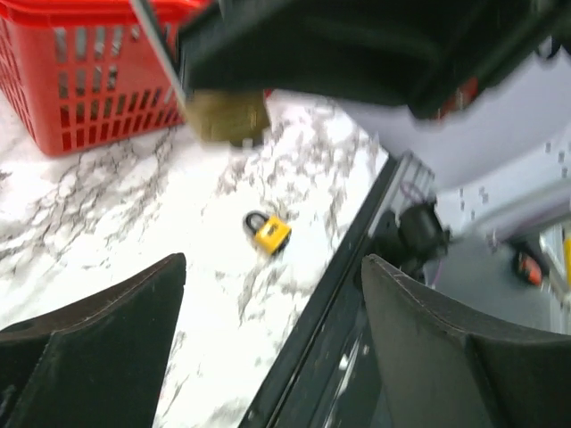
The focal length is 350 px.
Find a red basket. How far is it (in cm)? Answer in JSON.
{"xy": [84, 82], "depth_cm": 31.9}
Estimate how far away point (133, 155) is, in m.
0.468
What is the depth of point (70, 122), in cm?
36.1
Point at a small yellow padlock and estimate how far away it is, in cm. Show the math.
Pixel: (270, 234)
Endpoints: (248, 213), (285, 245)
Span in the image = √((285 - 248)² + (245 - 213)²) = 49 px
Physical span ≈ 7.1 cm
Depth = focal length · physical span / span in the image = 350 · 7.1 / 49 = 50.7 cm
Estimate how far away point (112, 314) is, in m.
0.089
